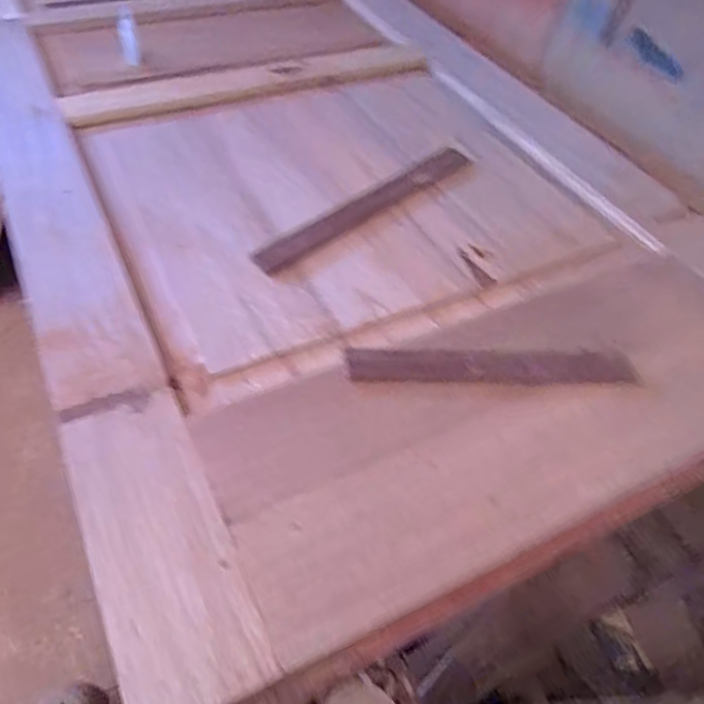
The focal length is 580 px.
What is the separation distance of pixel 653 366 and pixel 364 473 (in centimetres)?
32.5

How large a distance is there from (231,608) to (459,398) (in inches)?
10.79

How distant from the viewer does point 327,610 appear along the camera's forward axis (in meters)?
0.430

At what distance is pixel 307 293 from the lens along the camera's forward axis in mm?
640

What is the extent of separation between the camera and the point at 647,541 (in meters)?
1.203

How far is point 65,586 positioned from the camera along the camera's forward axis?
1388mm

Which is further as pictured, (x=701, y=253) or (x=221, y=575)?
(x=701, y=253)

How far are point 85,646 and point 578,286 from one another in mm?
1318

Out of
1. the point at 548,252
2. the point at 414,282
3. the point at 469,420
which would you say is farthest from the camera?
the point at 548,252

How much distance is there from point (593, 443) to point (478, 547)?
0.524ft

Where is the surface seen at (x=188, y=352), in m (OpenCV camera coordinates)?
(-0.163, 0.000, 0.554)

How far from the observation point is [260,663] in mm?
399

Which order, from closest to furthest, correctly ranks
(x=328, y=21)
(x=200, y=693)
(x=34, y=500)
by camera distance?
(x=200, y=693)
(x=328, y=21)
(x=34, y=500)

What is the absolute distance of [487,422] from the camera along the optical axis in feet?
1.808

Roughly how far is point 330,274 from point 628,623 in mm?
955

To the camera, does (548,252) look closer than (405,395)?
No

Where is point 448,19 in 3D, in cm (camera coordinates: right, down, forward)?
(24.1, -85.8, 148.2)

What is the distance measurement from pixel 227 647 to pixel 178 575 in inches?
2.39

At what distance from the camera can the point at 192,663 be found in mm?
388

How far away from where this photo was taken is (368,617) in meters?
0.433

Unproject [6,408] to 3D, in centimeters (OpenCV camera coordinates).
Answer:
(-108.6, 17.8, 169.1)

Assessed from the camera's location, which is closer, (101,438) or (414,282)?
(101,438)

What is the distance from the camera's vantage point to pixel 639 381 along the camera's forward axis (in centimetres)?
60.7
